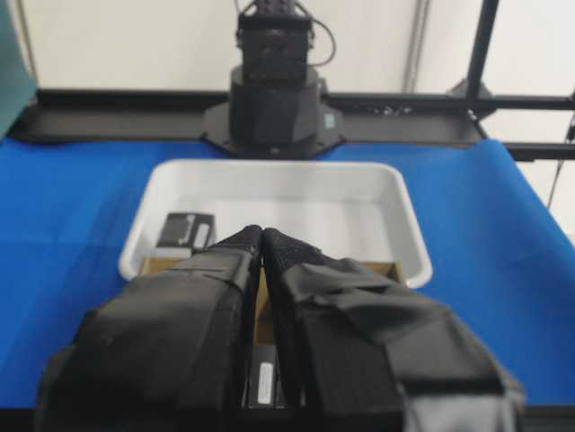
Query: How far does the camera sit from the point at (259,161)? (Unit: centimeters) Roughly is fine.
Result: 69 cm
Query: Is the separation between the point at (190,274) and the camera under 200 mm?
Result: yes
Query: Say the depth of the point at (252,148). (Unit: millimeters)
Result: 739 mm
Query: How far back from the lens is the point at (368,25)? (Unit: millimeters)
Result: 1316 mm
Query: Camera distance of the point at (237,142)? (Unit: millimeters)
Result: 750 mm
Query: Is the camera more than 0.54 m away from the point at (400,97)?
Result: yes
